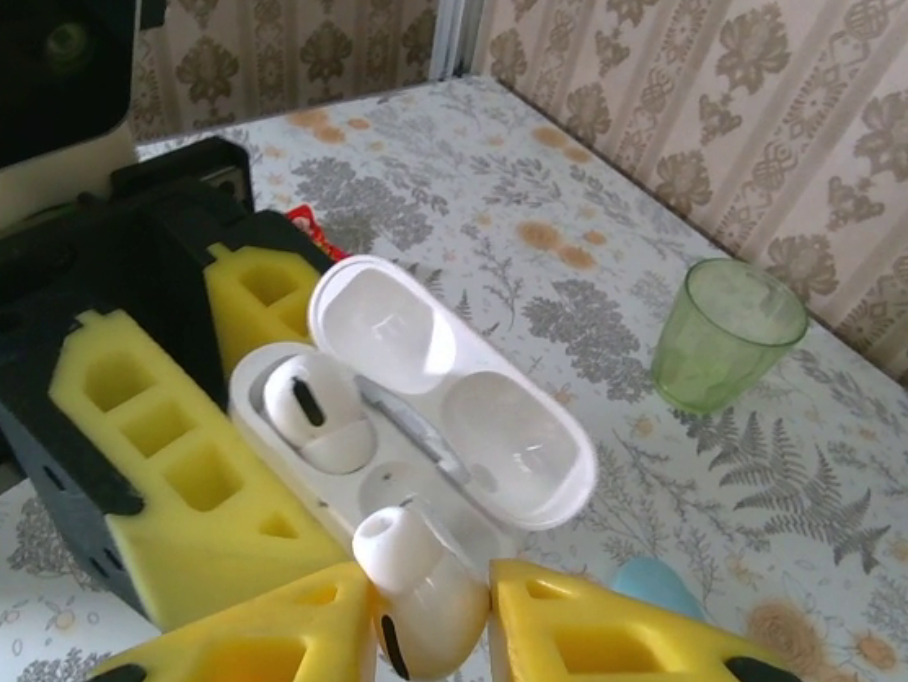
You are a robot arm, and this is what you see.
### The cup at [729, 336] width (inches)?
3.0 inches, roughly.

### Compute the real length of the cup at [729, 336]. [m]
Approximately 0.110 meters.

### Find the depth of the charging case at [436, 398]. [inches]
The camera is 4.3 inches from the charging case at [436, 398].

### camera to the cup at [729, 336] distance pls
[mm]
I'd estimate 398 millimeters.

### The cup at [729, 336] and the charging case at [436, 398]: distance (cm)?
About 34.5 centimeters apart.

